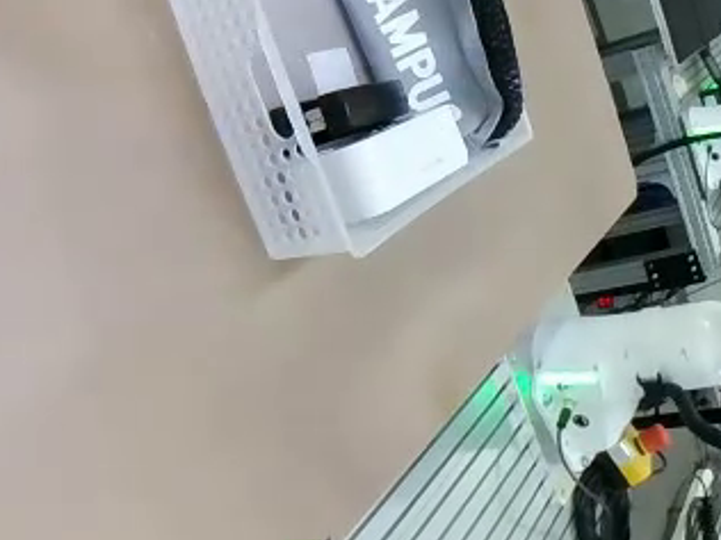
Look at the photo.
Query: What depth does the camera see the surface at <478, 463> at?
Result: 0.929m
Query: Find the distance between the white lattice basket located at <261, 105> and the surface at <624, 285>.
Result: 1.806m
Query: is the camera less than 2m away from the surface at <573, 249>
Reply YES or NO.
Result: YES
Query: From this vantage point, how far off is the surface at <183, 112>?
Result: 0.493m
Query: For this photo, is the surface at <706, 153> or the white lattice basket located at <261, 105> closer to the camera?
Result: the white lattice basket located at <261, 105>
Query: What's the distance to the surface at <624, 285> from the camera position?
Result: 2.114m
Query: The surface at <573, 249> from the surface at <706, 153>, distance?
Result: 1.213m
